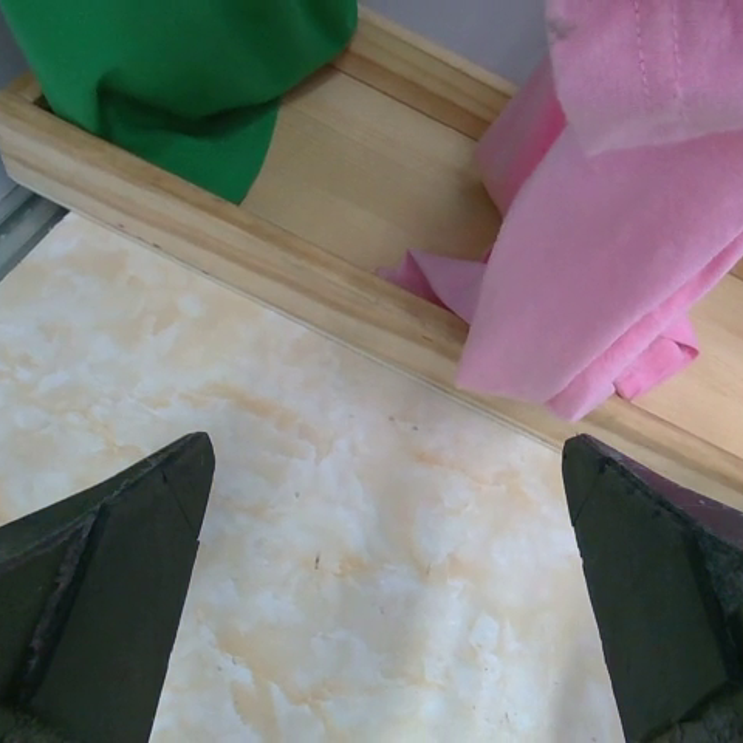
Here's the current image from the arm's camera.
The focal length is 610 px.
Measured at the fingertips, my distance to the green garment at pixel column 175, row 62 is 10.3 inches.
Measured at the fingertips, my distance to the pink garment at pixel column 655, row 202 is 4.0 inches.
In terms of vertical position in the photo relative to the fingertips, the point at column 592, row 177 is further up.
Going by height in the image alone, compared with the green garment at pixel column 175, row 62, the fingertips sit lower.
